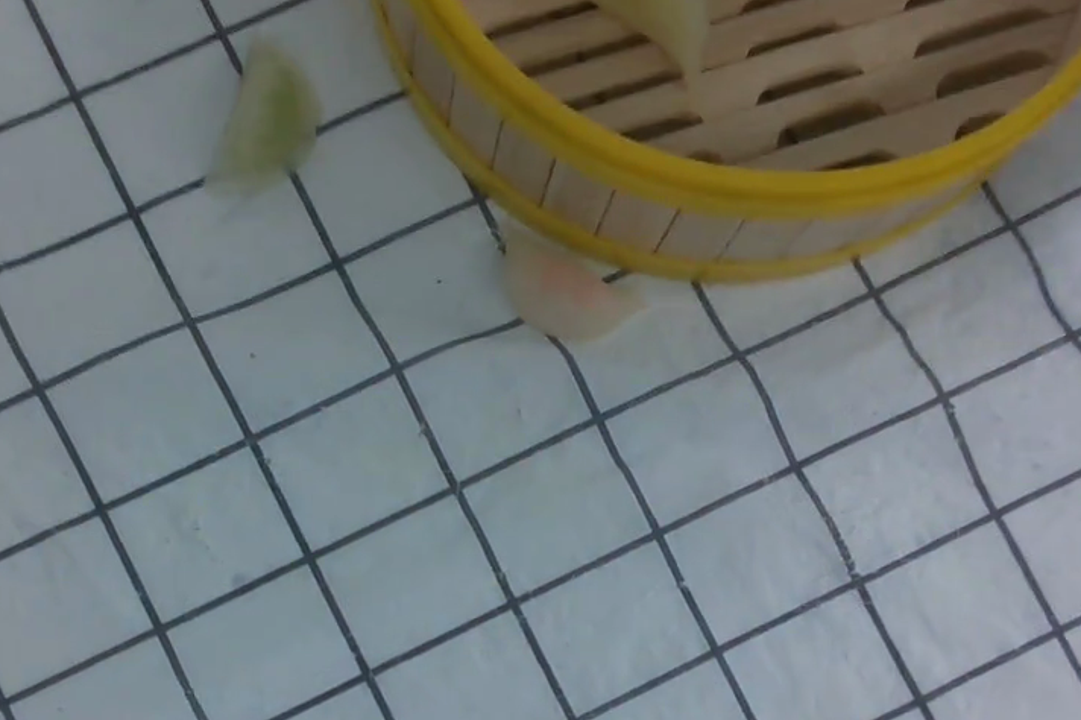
> Which of the pink dumpling @ (562, 293) or the green dumpling @ (260, 111) would a wiper moving downward from the image's top border reach sooner?
The green dumpling.
> Cutting a strip off one side of this photo to lose the green dumpling @ (260, 111) but keep the pink dumpling @ (562, 293), which side should I cut, right or left?
Left.
> Suppose this photo were printed on window glass so it reads correctly from indoors. Seen from outdoors, is the green dumpling @ (260, 111) to the right or left of the pink dumpling @ (562, 293)?
Right.
